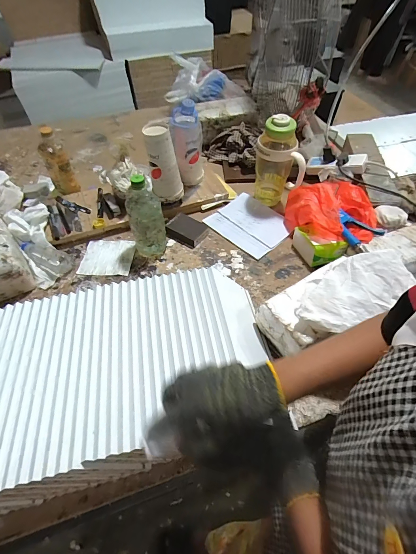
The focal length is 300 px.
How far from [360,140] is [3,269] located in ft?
3.38

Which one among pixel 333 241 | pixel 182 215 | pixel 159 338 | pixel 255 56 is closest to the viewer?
pixel 159 338

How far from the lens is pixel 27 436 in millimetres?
414

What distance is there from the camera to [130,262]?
0.75m

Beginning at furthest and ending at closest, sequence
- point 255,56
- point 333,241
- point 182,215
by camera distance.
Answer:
1. point 255,56
2. point 182,215
3. point 333,241

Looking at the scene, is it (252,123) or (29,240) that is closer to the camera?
(29,240)

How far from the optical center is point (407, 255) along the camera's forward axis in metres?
0.67

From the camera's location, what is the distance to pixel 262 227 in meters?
0.81

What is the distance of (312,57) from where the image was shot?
97.6cm

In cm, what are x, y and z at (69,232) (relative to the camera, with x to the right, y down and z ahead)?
(-35.8, -11.4, 77.4)

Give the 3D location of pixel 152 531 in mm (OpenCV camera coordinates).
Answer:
(-186, 846, 998)

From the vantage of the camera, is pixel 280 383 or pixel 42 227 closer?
pixel 280 383

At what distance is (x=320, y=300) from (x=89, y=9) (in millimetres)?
2406

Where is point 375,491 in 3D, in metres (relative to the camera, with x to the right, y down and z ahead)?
(0.140, 0.180, 0.251)

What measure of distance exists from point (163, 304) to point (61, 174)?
55.9cm

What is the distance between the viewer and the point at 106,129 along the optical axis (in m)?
1.13

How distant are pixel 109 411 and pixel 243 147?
827mm

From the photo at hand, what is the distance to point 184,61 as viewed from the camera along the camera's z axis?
3.490 ft

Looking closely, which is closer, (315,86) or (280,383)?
(280,383)

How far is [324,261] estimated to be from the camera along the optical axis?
712 mm

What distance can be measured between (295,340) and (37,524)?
1.503 ft

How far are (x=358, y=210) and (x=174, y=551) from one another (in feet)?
3.88

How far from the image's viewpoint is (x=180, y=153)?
0.81 metres
